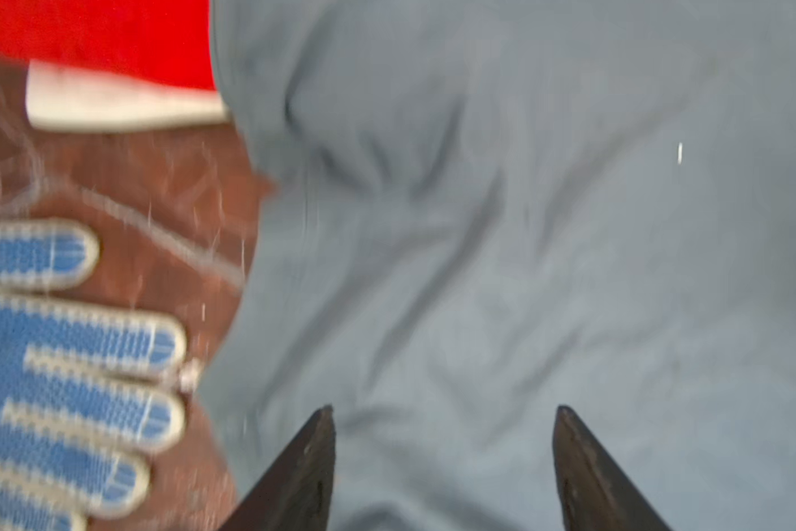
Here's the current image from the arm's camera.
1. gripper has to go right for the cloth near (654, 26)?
Yes.
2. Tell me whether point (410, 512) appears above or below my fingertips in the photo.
Below.
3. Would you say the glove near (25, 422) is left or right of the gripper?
Left.
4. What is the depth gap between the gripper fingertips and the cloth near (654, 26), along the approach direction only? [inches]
About 9.5 in.
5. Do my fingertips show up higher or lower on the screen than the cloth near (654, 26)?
Lower.
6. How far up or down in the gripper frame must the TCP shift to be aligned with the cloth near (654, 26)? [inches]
3.1 in up.
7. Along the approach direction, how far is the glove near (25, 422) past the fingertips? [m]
About 0.078 m.
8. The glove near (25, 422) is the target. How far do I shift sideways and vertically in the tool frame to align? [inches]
8.9 in left, then 3.9 in down.
